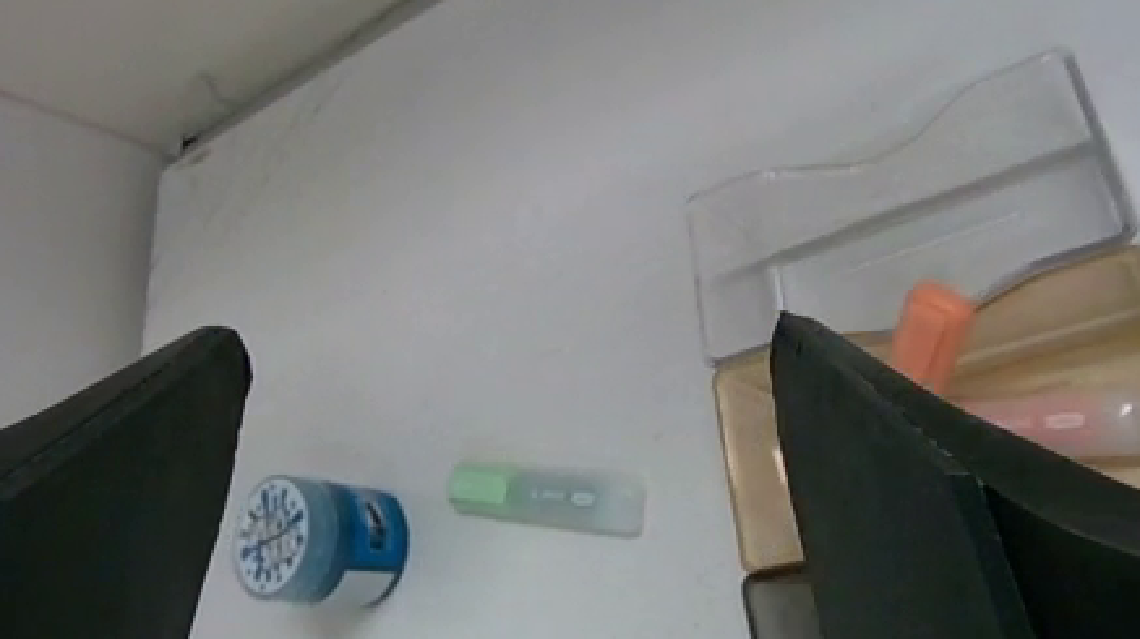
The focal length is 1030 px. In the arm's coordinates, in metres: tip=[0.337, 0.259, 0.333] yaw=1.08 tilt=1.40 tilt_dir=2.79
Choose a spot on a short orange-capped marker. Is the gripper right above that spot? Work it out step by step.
Short orange-capped marker: pixel (935, 324)
Where the gripper would land: (1081, 576)
Gap right in the picture ~ -0.012 m
Gap up in the picture ~ 0.078 m
Picture right, in the arm's axes = (cos(yaw), sin(yaw)) = (cos(1.08), sin(1.08)) = (0.471, 0.882)
Picture up, in the arm's axes = (-sin(yaw), cos(yaw)) = (-0.882, 0.471)
Move = gap right * picture right + gap up * picture up = -0.012 * (0.471, 0.882) + 0.078 * (-0.882, 0.471) = (-0.074, 0.026) m
Goal = tip + move = (0.337, 0.259) + (-0.074, 0.026) = (0.263, 0.285) m
Distance to move = sqrt((-0.074)**2 + 0.026**2) = 0.078 m
Lined up (within 0.02 m)? 0.078 >= 0.02, so no
